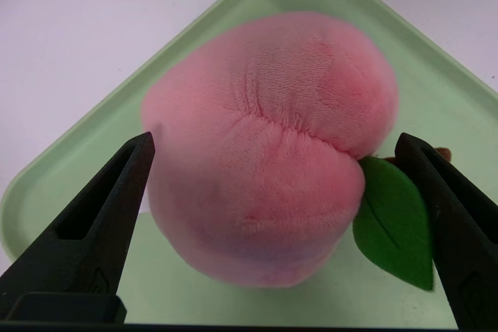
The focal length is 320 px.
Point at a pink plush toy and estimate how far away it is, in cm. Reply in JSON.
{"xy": [268, 112], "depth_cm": 10.3}
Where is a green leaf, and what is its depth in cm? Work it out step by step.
Pixel: (390, 225)
Edges: (386, 161), (395, 276)
Size in the image = sqrt((395 - 386)^2 + (276 - 161)^2) = 115 px
Real size ≈ 3.8 cm
Distance = focal length * real size / size in the image = 320 * 3.8 / 115 = 10.6 cm
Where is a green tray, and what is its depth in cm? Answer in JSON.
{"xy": [456, 114], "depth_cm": 19.0}
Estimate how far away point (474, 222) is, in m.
0.08
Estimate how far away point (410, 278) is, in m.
0.10
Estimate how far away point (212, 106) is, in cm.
11.1
